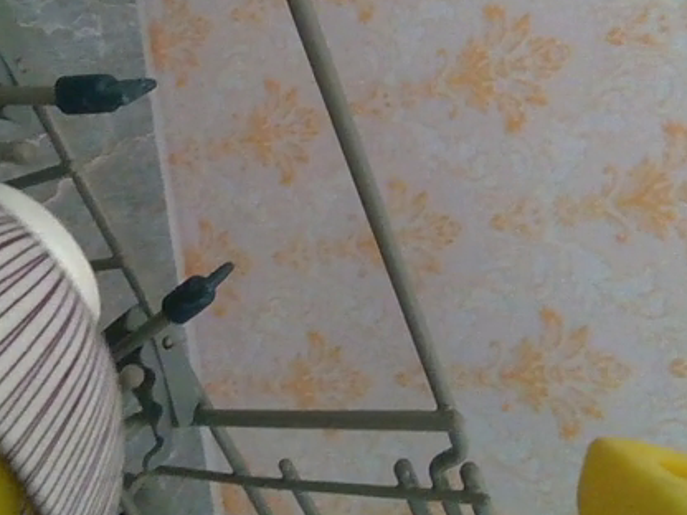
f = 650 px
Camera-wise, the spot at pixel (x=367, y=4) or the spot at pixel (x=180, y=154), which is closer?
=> the spot at pixel (x=367, y=4)
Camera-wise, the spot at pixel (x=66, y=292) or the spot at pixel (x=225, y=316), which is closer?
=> the spot at pixel (x=66, y=292)
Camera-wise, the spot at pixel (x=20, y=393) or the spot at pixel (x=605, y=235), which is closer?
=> the spot at pixel (x=20, y=393)
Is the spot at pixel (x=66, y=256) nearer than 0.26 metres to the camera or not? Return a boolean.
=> true
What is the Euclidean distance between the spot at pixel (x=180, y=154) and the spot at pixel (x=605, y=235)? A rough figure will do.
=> 0.24 metres
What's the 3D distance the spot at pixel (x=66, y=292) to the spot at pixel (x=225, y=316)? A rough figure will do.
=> 0.28 metres
